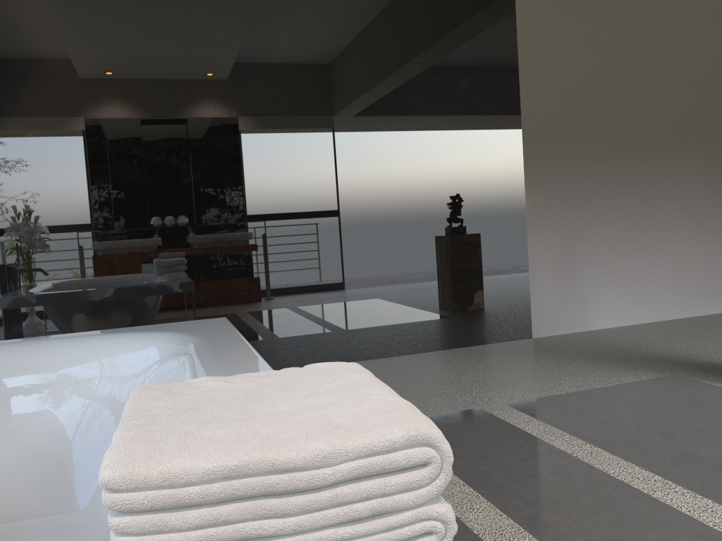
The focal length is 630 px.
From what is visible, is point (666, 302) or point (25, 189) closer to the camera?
point (25, 189)

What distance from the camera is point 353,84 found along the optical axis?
12.3 ft

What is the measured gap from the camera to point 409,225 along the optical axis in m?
3.89

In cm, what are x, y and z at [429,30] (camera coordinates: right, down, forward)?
(42, -145, 389)

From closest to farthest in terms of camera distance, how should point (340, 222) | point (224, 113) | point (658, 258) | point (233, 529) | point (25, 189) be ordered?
point (233, 529)
point (25, 189)
point (224, 113)
point (340, 222)
point (658, 258)

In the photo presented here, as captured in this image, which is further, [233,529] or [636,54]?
[636,54]

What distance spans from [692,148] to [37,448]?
453cm

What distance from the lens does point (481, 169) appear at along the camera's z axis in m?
4.03

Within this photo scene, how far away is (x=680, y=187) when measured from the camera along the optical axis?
4.54 metres

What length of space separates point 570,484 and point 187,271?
2.35 meters

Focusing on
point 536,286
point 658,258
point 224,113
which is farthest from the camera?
point 658,258

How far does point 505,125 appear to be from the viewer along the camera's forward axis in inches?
160

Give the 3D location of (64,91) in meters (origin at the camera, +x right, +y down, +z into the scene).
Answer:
(-1.55, -0.90, 3.27)

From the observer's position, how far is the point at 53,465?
194cm

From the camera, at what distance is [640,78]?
4.39 meters

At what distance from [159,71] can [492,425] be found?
2.52 metres

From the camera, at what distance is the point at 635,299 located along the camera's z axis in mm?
4446

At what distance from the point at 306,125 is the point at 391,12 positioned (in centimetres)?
89

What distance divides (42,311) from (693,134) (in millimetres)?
4448

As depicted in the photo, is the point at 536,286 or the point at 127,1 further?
the point at 536,286

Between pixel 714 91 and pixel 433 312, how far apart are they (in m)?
2.73

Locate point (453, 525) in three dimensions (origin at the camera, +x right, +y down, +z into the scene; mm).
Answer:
(83, 237, 566)

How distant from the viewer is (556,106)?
419cm
